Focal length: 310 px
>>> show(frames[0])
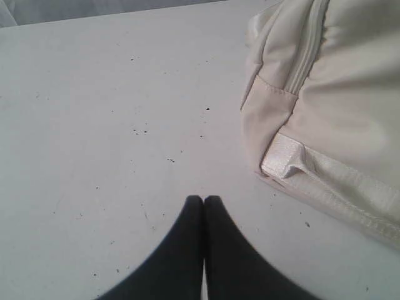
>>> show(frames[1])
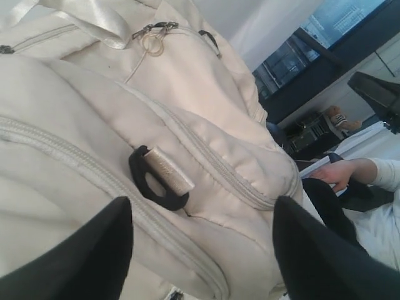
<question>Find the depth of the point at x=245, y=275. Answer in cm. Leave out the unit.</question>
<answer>20.2</answer>
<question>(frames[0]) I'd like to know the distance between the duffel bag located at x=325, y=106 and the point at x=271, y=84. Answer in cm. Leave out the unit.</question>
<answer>5.2</answer>
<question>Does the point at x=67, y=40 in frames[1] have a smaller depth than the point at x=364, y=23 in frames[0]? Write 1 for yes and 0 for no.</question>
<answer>0</answer>
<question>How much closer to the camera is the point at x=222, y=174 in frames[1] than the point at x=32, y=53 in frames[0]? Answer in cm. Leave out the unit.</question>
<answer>33.7</answer>
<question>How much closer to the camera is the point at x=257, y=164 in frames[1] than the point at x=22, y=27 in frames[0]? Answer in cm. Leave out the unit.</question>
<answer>43.7</answer>
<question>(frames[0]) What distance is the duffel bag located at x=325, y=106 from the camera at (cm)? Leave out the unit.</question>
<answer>26.2</answer>
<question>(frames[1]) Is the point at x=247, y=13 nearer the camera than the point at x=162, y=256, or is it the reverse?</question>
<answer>point at x=162, y=256</answer>
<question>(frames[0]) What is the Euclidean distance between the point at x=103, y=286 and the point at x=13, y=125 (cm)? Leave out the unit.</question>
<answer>27.1</answer>
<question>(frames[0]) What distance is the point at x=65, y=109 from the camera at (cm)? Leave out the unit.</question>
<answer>41.8</answer>
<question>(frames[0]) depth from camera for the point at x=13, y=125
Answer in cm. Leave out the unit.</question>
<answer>40.3</answer>
